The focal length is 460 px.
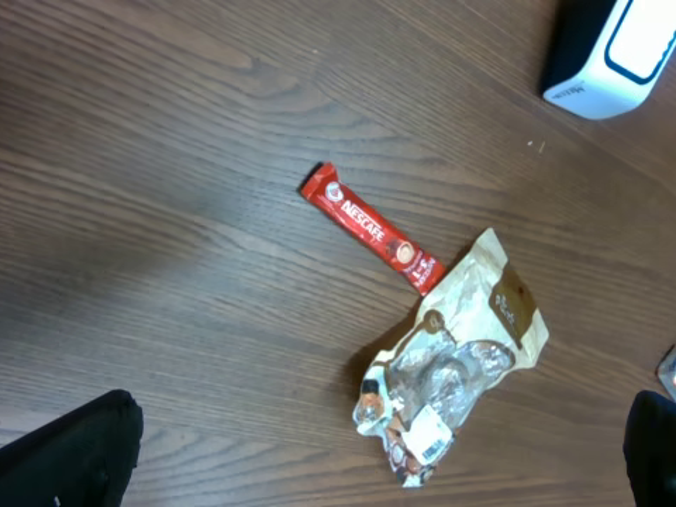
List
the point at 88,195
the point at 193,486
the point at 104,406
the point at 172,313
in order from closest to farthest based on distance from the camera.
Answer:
the point at 104,406
the point at 88,195
the point at 172,313
the point at 193,486

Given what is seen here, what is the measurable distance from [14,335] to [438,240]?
33.0cm

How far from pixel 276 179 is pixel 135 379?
0.590 ft

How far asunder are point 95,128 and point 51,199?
5.4 centimetres

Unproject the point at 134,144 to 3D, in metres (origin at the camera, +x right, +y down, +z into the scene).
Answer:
(-0.138, -0.075, 0.323)

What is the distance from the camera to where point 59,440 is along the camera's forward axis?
7.7 cm

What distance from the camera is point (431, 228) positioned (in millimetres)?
418

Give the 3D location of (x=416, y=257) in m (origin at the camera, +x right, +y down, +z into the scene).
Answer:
(0.070, 0.003, 0.402)

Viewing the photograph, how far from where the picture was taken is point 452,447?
0.462m

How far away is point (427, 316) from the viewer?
0.419m

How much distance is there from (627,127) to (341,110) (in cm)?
35.1

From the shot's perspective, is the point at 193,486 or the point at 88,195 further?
the point at 193,486

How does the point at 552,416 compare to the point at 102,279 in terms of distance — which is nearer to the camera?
the point at 102,279

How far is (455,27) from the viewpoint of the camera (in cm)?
40.1

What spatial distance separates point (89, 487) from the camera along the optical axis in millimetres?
87

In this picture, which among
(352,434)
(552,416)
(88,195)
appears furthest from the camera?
(552,416)

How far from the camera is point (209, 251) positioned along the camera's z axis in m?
0.350

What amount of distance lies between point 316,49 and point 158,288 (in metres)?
0.216

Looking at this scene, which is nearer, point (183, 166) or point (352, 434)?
point (183, 166)

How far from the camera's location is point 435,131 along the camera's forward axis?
407mm

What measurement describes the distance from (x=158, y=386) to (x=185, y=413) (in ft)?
0.100

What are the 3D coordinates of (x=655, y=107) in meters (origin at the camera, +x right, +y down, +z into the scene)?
(0.377, -0.173, 0.509)

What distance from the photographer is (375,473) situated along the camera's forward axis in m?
0.432
